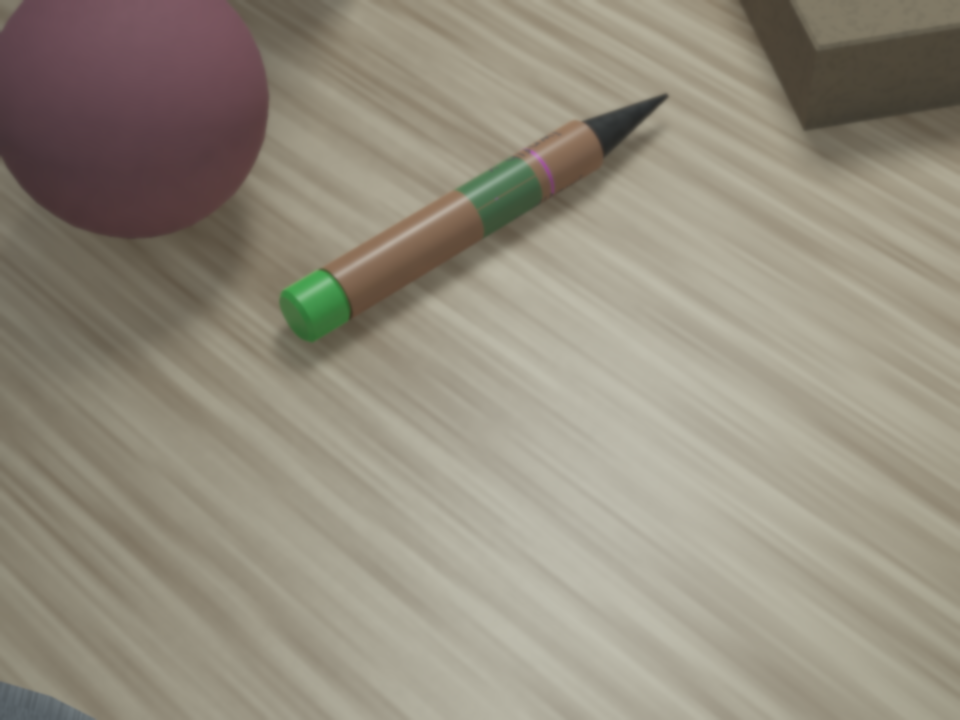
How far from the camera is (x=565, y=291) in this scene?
348mm

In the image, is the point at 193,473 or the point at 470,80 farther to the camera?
the point at 470,80

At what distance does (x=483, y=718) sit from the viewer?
0.29 meters

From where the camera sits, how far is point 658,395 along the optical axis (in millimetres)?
330

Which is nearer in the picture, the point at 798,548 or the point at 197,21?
the point at 798,548

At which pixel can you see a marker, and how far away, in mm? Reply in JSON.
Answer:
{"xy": [455, 221], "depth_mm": 347}

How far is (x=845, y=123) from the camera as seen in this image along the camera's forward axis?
37.7 cm

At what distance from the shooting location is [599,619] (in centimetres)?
29.8

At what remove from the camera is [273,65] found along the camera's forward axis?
397 mm

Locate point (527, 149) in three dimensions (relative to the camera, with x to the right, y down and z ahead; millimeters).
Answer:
(10, -45, 359)

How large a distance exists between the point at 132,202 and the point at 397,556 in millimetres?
88

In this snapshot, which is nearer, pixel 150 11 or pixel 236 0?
pixel 150 11

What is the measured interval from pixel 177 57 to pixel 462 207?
6.5 centimetres

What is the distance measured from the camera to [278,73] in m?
0.40

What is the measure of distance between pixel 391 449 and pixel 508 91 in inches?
4.14

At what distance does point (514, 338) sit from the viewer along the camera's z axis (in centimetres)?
34.0

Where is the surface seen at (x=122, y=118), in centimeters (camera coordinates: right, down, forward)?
(-6.8, -4.6, 32.0)

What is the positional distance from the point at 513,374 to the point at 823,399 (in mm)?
61
